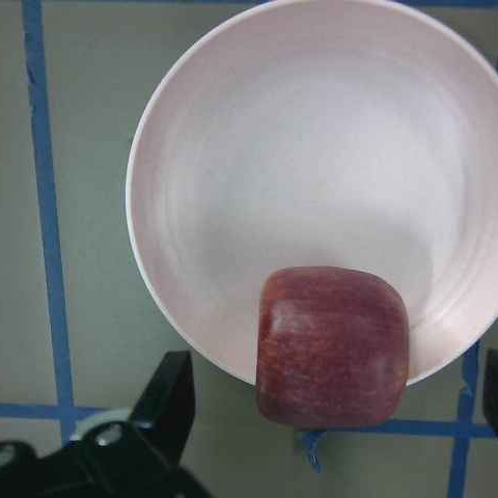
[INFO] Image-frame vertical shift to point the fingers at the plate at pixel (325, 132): up
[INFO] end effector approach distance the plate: 4 in
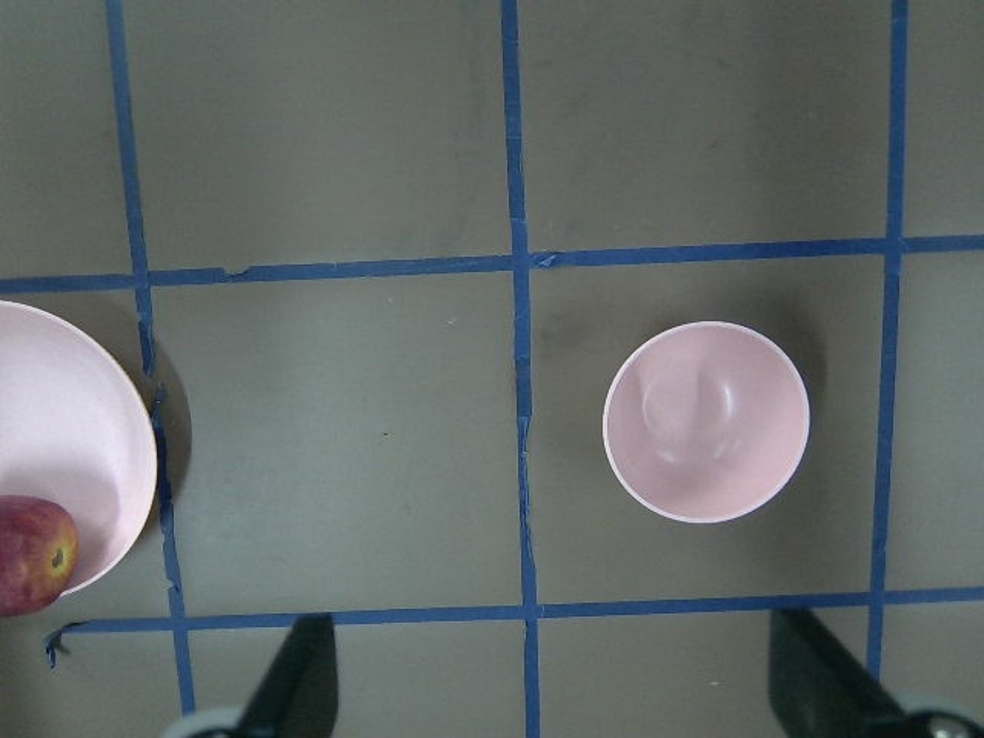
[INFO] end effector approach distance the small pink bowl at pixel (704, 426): 12 in
